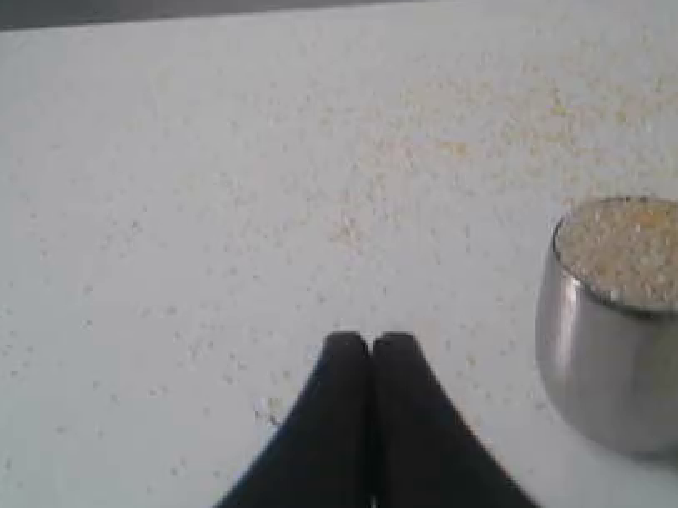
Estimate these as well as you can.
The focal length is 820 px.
camera-to-point 662,432 distance (centimeters):
30.1
camera-to-point 317,482 distance (centimeters):
8.1
camera-to-point 482,413 distance (centimeters):
33.6
camera-to-point 567,172 distance (centimeters):
46.7
camera-to-point 245,80 distance (centimeters):
59.5
